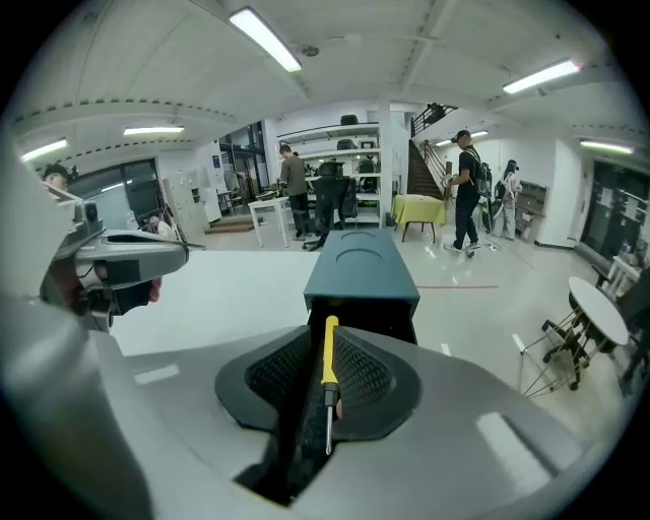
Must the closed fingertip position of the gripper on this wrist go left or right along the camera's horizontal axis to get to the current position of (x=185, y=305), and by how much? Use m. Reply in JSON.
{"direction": "left", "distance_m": 0.329}

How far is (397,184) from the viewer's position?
4.482 m

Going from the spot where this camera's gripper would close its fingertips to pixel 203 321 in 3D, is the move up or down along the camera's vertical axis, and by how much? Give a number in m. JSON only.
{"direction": "down", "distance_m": 0.082}

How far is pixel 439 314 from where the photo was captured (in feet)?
3.455

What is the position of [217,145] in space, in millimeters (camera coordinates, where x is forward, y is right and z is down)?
(4141, -3785, -3889)

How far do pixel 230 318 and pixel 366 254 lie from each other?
28.5cm

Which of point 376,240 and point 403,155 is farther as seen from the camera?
point 403,155

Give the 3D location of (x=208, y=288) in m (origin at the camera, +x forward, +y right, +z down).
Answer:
(0.340, -0.300, 0.091)

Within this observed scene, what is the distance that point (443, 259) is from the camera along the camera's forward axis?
1733mm

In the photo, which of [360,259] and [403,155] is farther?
[403,155]

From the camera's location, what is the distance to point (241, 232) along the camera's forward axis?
354.7 cm

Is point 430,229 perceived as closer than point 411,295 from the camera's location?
No

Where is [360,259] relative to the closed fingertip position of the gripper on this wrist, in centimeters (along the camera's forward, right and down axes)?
(15.4, 7.0, -4.4)

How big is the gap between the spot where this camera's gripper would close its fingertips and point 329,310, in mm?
98

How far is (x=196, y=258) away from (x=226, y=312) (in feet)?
1.335

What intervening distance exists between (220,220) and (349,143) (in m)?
4.319

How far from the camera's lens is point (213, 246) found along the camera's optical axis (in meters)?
2.953

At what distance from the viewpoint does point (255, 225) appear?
2.431 m

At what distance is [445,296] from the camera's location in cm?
120.4

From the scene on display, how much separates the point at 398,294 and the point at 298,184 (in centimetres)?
239.9

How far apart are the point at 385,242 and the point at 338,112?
7339mm

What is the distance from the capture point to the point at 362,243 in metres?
0.317

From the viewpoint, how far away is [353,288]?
196 millimetres

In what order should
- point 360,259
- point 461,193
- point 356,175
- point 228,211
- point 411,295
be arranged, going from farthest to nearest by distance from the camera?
point 228,211, point 356,175, point 461,193, point 360,259, point 411,295

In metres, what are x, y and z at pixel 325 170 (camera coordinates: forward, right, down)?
(1.450, 0.019, -0.861)

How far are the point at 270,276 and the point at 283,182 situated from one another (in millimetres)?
2267

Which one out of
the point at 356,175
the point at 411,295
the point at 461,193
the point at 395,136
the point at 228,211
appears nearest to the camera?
the point at 411,295
